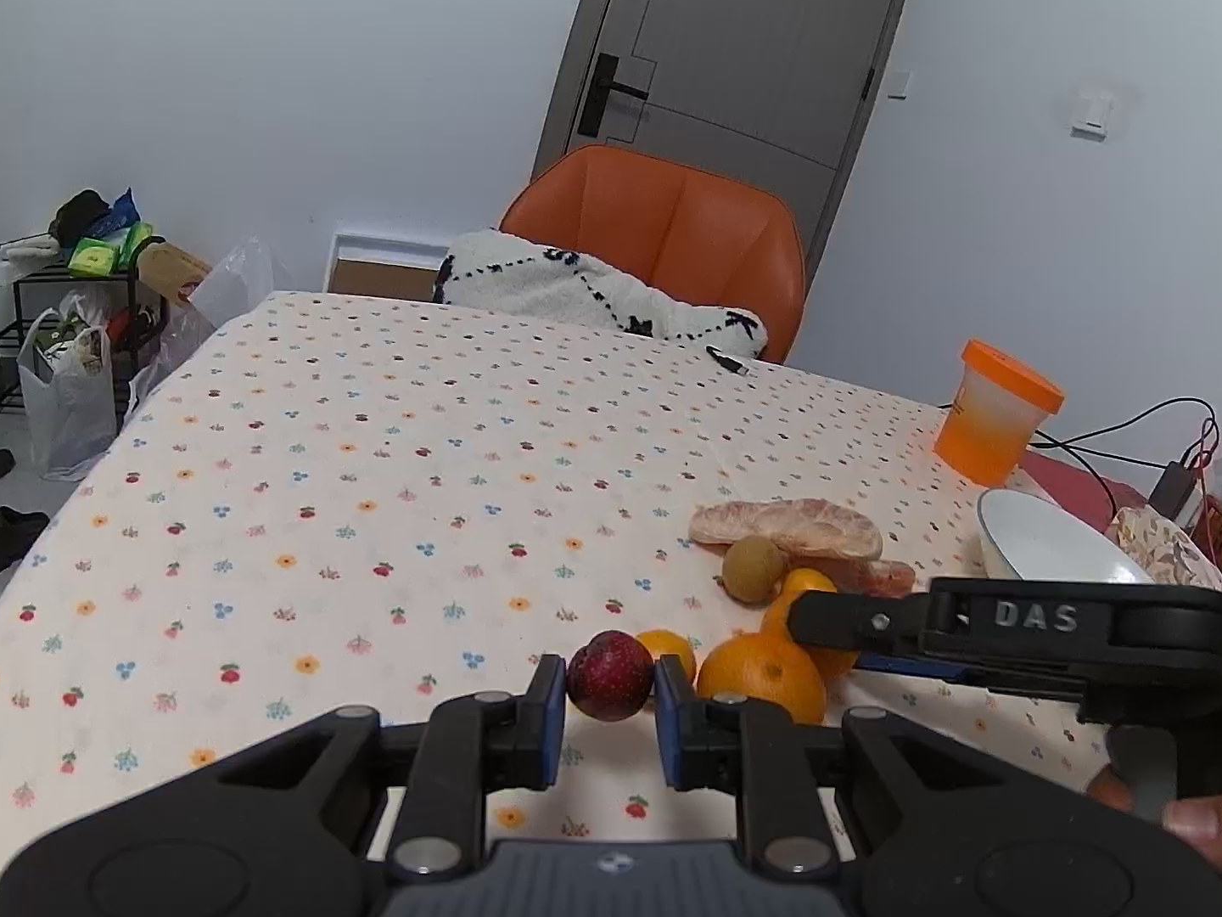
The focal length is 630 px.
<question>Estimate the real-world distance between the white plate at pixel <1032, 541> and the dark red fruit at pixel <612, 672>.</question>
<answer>About 37.0 centimetres</answer>
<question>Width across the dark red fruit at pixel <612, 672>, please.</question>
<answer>About 2.2 centimetres</answer>
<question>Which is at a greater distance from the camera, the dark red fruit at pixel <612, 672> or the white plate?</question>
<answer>The white plate</answer>
